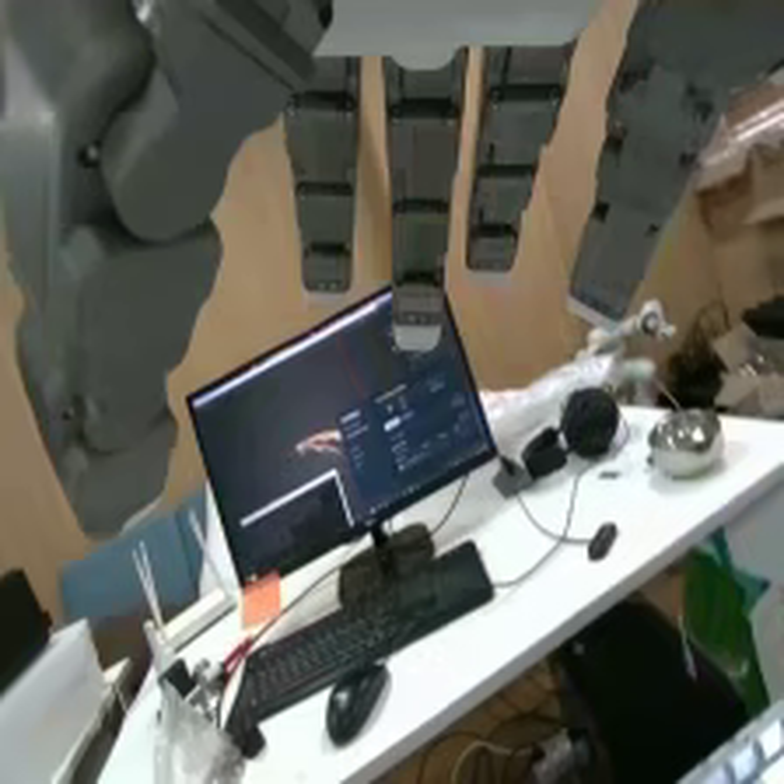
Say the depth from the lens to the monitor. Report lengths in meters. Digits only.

0.958

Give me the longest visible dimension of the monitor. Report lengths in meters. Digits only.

0.538

